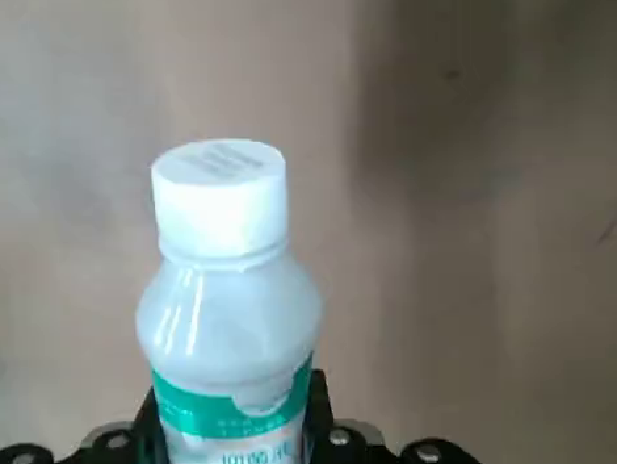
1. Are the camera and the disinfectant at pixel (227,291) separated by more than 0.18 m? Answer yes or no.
No.
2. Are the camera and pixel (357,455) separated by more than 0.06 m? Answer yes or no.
Yes.
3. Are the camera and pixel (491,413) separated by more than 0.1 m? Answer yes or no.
Yes.
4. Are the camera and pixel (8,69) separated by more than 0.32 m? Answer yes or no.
No.
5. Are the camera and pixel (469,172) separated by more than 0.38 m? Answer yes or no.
No.
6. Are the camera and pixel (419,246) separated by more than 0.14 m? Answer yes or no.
Yes.
